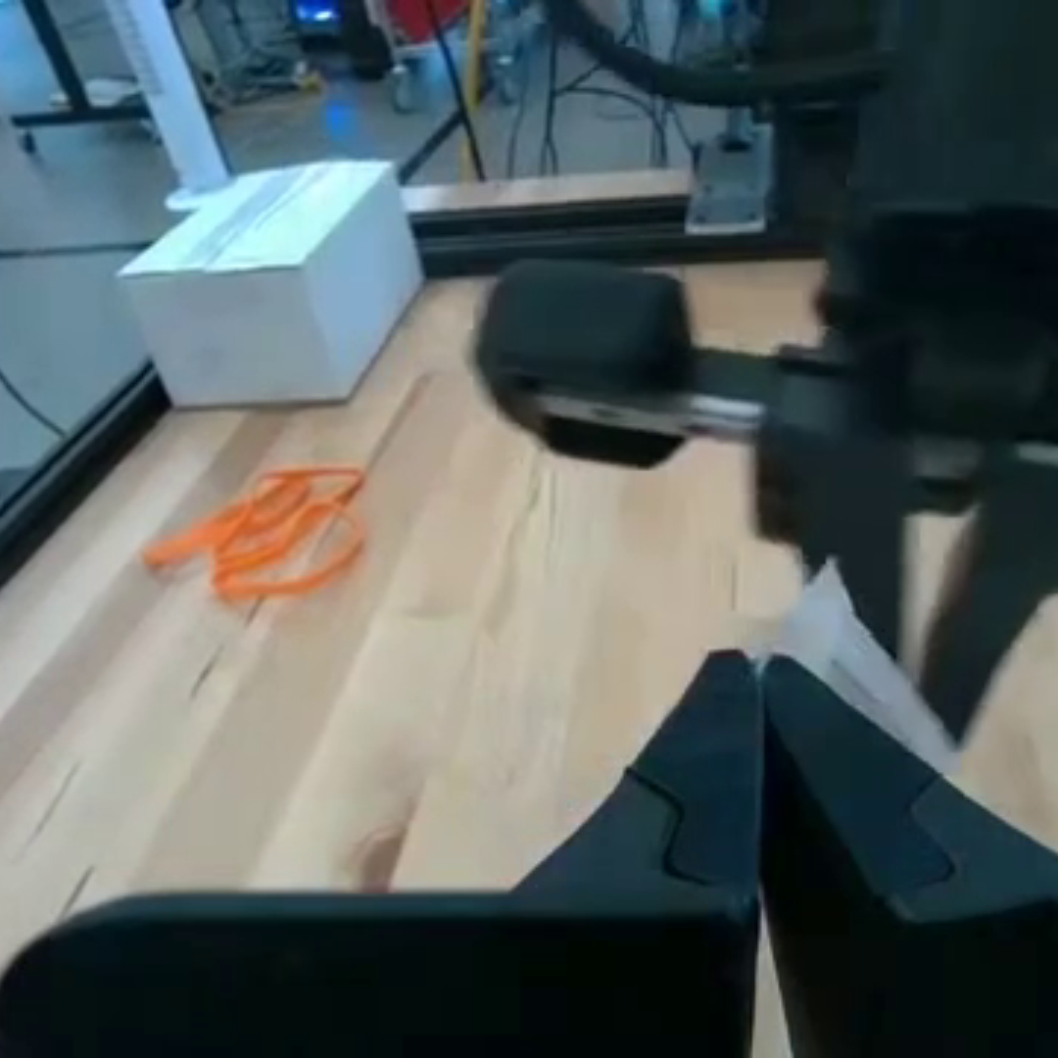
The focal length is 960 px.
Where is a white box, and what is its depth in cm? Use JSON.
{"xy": [271, 289], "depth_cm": 47.1}
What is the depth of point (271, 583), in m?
0.39
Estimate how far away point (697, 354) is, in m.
0.20
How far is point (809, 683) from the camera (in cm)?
9.6
